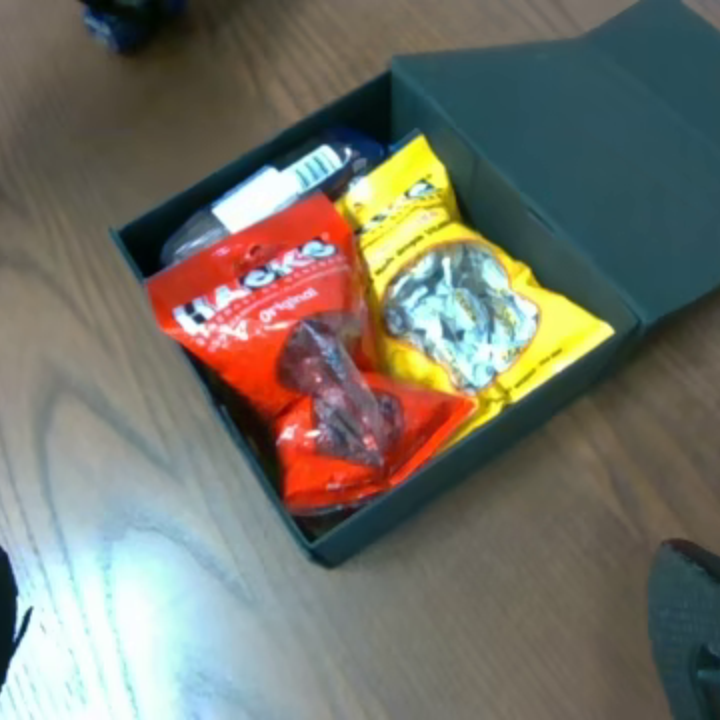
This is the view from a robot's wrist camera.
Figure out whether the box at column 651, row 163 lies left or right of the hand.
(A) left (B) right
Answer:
B
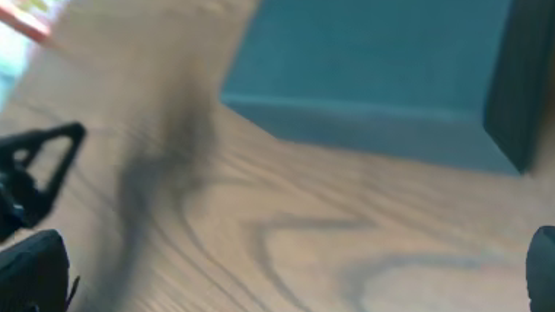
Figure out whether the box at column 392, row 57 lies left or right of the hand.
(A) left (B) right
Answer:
B
